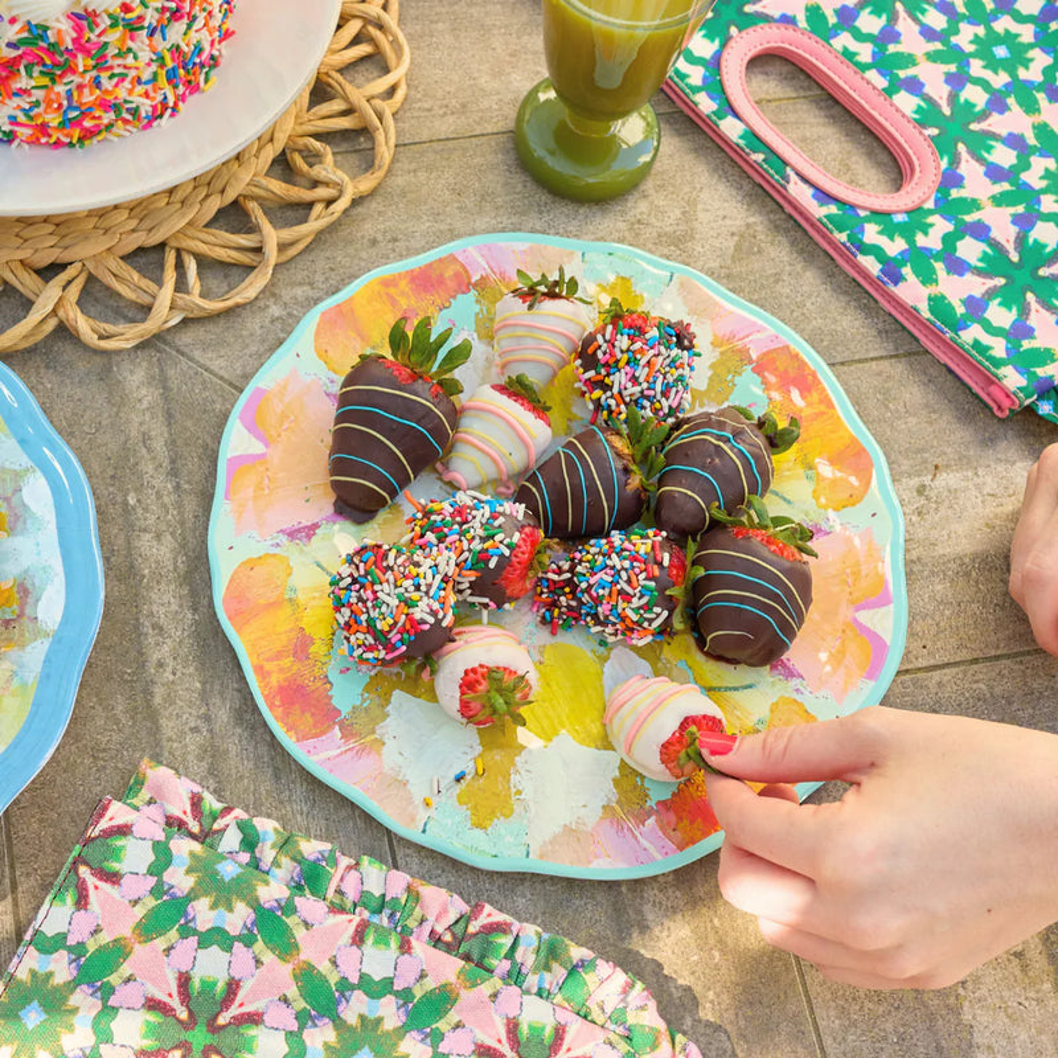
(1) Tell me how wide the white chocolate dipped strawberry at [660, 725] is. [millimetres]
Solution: 32 mm.
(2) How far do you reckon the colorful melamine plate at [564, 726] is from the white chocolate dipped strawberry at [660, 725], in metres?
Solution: 0.04 m.
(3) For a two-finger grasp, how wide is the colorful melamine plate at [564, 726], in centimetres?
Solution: 24 cm.
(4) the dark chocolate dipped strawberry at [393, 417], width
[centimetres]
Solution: 4 cm.
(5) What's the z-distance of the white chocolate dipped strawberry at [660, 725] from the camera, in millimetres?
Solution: 508 mm.
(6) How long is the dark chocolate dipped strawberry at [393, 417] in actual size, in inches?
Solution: 3 in.
